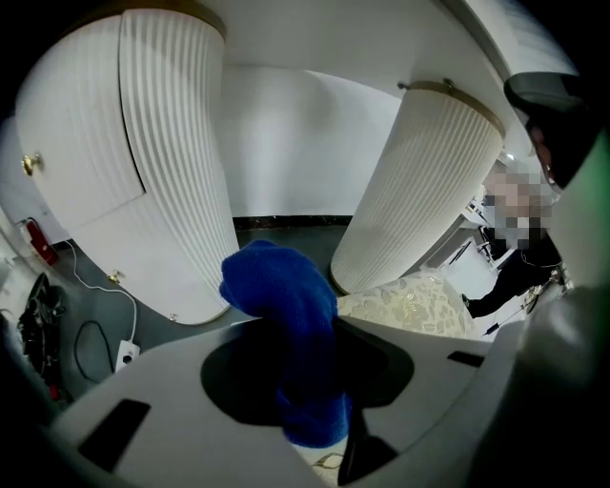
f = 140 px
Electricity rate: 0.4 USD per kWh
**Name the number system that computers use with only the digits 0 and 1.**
Binary

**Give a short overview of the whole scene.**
The wide-angle view shows an indoor space with a white ribbed cabinet on the left and a matching ribbed column on the right, under a white top. A blue fuzzy cloth is at the gripper in the foreground, above a pale patterned surface. Cables and a power strip lie on the dark floor at left, and a person in dark clothing is at the right.

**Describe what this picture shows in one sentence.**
A fisheye view shows a gripper with a blue fuzzy cloth in front of it, with white ribbed furniture and a person in the background.

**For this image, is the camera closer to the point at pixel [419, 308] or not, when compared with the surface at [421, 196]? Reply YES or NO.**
YES

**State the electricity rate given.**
0.4 USD per kWh

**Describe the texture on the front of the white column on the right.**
Vertical ribs or grooves

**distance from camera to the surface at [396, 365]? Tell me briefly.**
The depth of the surface at [396, 365] is 39 millimeters.

